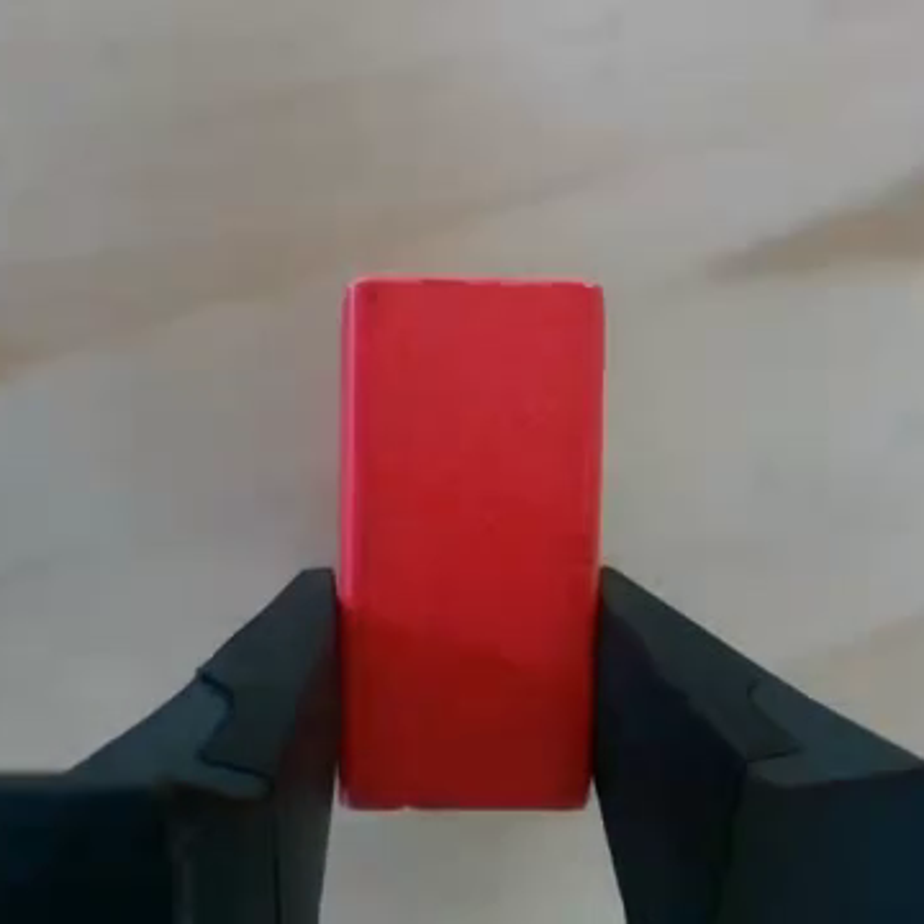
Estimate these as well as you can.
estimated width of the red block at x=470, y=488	29 mm
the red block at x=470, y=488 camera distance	93 mm
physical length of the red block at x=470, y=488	60 mm
